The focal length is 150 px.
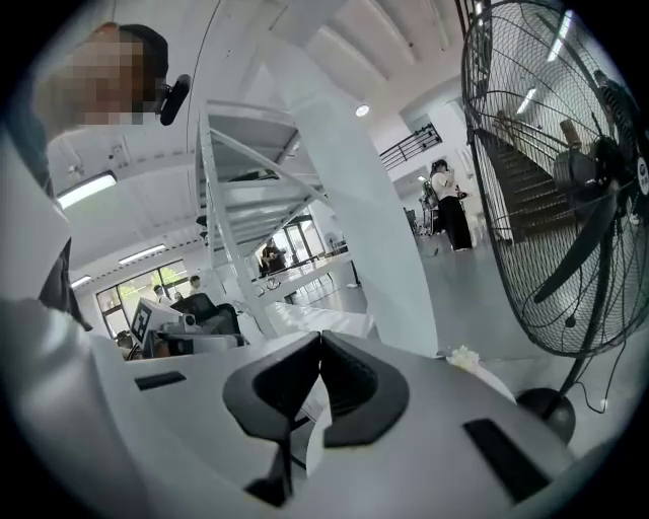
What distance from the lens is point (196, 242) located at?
3661mm

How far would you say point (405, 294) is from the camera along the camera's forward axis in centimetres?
56.2

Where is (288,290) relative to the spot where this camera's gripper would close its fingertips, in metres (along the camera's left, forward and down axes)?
(0.124, 0.422, 0.066)

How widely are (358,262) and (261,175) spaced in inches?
27.81

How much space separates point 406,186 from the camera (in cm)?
471.1

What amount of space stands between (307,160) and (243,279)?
17.473 feet

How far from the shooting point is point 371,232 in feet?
1.90

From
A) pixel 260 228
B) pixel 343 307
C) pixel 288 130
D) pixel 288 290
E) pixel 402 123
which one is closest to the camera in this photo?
pixel 288 290

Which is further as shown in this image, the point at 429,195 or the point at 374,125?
the point at 374,125

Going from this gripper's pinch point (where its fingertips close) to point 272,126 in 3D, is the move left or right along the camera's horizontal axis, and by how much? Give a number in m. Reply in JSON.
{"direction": "left", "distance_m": 0.294}

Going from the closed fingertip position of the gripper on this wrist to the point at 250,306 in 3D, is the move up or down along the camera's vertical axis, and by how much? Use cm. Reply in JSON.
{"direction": "down", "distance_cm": 9.3}

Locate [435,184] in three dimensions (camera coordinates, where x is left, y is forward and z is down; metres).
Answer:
(-1.678, 1.917, -1.099)

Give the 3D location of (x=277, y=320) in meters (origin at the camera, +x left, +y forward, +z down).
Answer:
(0.459, 1.362, 0.610)

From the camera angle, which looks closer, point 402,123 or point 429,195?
point 429,195

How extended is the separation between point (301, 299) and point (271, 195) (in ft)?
9.10

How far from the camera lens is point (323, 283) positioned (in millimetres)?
3763

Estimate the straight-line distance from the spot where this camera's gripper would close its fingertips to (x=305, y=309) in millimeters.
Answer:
1372

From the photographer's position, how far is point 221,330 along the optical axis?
2.634 ft

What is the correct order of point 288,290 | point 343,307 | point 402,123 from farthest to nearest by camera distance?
point 402,123 > point 343,307 > point 288,290

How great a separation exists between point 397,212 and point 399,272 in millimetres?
248

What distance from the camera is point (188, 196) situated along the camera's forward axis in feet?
6.77

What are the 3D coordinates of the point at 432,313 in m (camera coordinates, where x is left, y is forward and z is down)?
(-0.545, 0.662, 0.290)

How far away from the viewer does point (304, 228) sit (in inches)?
229.55

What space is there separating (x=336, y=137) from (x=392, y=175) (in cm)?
540.0

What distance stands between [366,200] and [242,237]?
1072mm

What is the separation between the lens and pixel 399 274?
22.09 inches

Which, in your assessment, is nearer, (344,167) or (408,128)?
(344,167)
